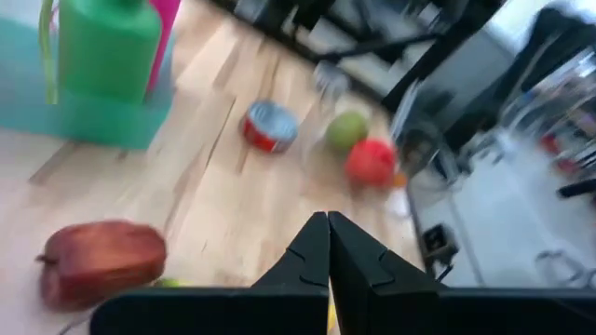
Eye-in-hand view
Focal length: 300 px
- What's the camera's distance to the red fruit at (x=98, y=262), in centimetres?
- ~19.2 cm.
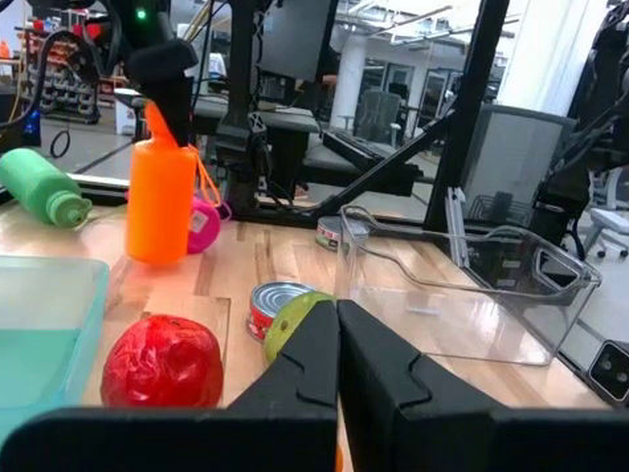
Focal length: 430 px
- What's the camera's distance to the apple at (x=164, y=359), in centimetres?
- ~26.8 cm.
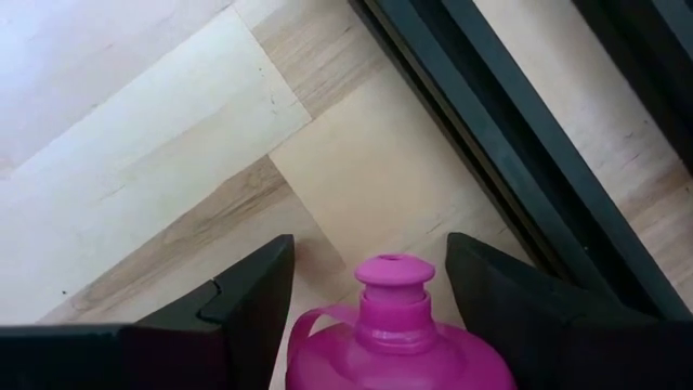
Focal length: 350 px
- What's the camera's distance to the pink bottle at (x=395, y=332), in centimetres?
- ~6.6 cm.
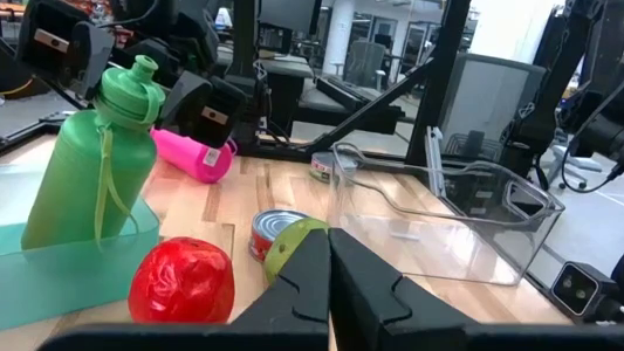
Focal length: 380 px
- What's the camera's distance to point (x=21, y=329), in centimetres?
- ~27.0 cm.
